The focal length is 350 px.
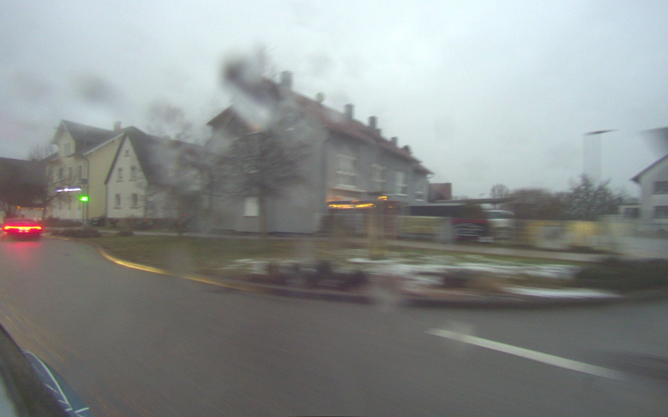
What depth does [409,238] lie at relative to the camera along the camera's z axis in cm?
1681

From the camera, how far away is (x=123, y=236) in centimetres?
2313

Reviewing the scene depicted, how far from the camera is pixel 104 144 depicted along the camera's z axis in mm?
42487

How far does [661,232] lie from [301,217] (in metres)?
22.3

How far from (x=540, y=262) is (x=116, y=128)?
53789 mm

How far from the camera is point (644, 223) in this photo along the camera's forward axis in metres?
40.3

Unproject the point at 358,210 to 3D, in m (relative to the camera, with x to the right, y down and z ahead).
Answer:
(1.69, 0.20, 20.07)

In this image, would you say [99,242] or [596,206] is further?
[99,242]

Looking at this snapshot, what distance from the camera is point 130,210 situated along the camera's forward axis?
3594 centimetres

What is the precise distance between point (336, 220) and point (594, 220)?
38.2 ft

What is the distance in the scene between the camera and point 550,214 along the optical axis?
13.9 metres

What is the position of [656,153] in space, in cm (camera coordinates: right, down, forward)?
(3727, -594, 3947)

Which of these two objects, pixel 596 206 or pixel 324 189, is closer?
pixel 596 206

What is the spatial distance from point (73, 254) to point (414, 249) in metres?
13.3

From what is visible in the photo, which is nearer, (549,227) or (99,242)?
(549,227)

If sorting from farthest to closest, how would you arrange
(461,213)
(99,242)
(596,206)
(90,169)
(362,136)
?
(90,169) → (362,136) → (99,242) → (461,213) → (596,206)

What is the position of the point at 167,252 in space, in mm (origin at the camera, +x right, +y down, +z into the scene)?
(-6262, 1695, 13471)

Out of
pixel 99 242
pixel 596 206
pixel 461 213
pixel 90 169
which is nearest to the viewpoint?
pixel 596 206

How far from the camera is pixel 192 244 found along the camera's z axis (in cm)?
1617

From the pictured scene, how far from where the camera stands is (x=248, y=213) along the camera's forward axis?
2461 centimetres

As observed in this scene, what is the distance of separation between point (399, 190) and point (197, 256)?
21.7 metres

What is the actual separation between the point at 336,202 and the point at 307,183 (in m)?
2.64

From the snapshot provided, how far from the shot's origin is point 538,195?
1420 centimetres
